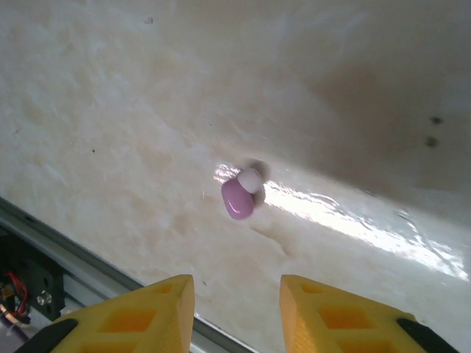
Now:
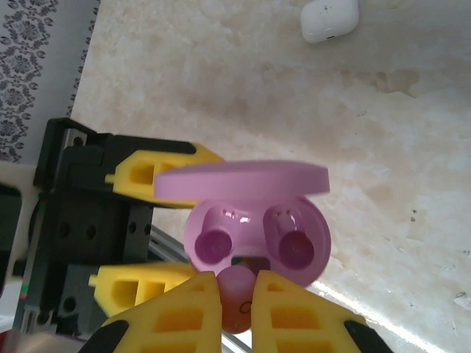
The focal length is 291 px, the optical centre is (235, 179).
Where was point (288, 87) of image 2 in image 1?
out of view
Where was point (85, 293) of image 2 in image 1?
moved
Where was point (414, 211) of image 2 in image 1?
[437, 120]
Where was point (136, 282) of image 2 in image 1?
moved
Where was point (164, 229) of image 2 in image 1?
[19, 204]
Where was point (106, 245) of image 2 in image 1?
moved
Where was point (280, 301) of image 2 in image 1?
on the gripper
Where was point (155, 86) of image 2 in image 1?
out of view
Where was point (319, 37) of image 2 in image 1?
out of view
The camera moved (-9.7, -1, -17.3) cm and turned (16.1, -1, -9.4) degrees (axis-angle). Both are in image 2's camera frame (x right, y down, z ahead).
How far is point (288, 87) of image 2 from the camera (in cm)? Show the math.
Match in image 1: out of view, so can't triangulate
Depth ≈ 34.4 cm
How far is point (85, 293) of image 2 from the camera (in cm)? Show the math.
Match in image 1: it moved, so can't triangulate
Depth ≈ 11.6 cm
